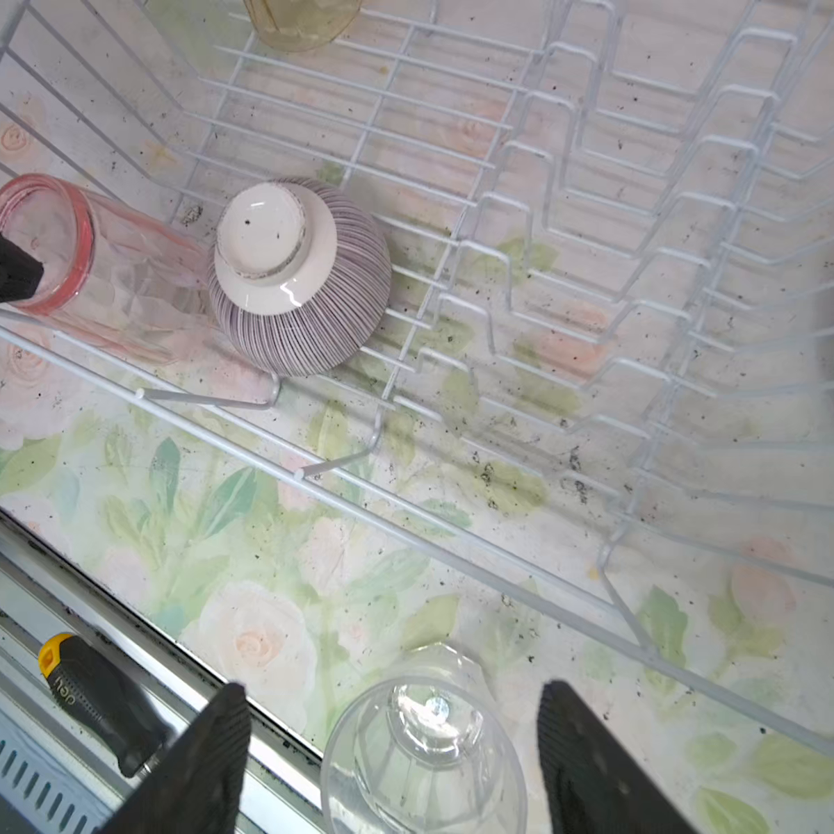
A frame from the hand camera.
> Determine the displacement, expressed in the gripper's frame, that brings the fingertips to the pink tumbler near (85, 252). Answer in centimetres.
14.2 to the left, 6.3 up and 17.3 forward
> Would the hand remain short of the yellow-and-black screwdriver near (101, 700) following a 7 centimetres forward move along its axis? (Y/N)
Y
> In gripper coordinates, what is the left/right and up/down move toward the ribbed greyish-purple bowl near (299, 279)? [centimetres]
4.5 to the left and 4.9 up
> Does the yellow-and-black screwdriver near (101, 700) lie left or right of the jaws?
left
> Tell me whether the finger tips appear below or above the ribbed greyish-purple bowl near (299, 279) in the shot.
below
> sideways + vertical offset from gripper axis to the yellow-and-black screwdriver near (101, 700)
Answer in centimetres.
17.7 to the left and 17.5 down
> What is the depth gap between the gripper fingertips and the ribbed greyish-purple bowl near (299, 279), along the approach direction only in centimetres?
18.8
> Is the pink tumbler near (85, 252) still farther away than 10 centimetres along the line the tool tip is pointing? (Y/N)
Y
